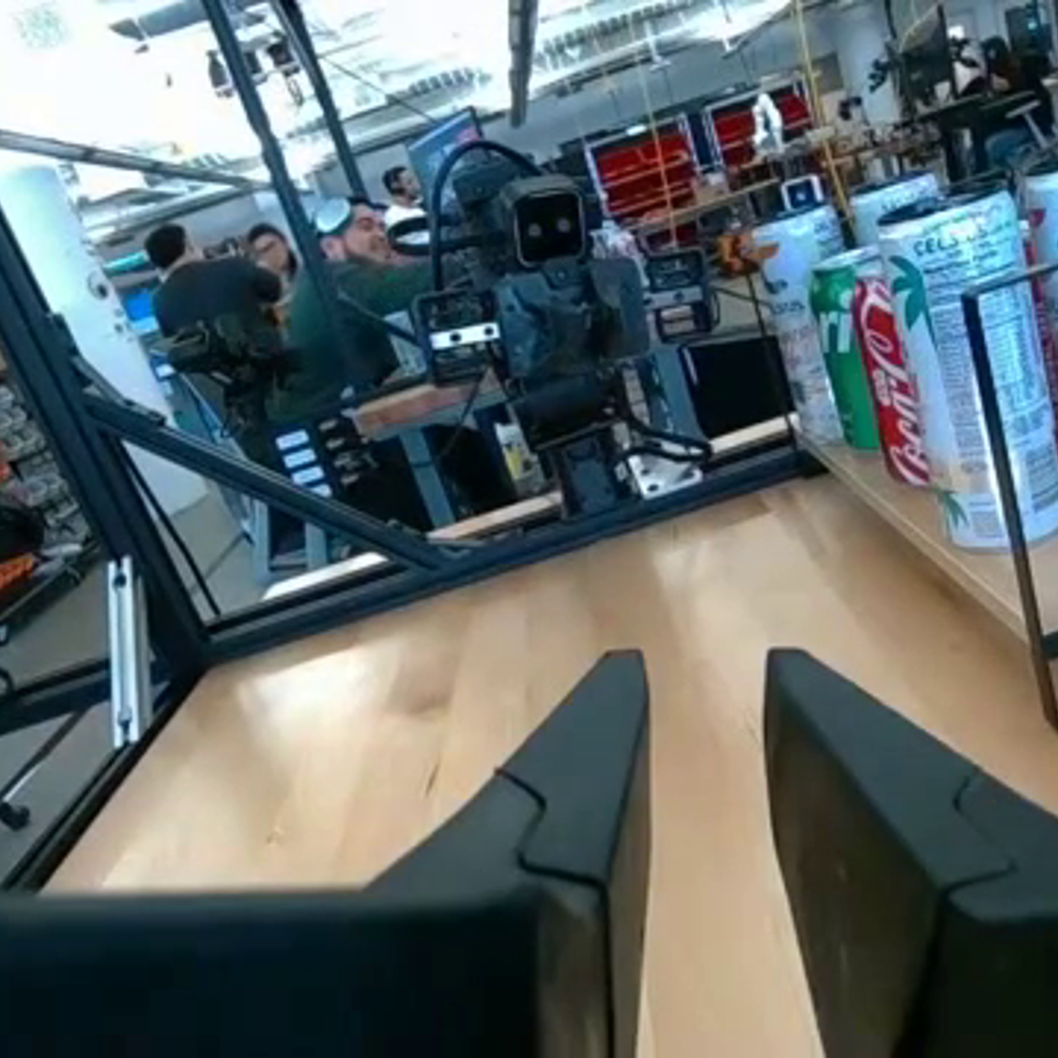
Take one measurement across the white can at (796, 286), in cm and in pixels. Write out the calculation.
True size ≈ 13.8 cm
Opposite edges: (796, 213), (796, 412)
Size in pixels = 412 − 213 = 199 px
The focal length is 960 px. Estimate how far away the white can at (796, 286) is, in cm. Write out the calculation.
Depth = focal length × true size ÷ size in pixels = 960 × 13.8 ÷ 199 = 66.6 cm
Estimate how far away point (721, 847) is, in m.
0.376
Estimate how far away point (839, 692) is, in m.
0.091
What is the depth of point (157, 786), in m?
0.590
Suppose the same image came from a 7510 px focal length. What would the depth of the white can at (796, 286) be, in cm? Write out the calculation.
Depth = focal length × true size ÷ size in pixels = 7510 × 13.8 ÷ 199 = 520.8 cm
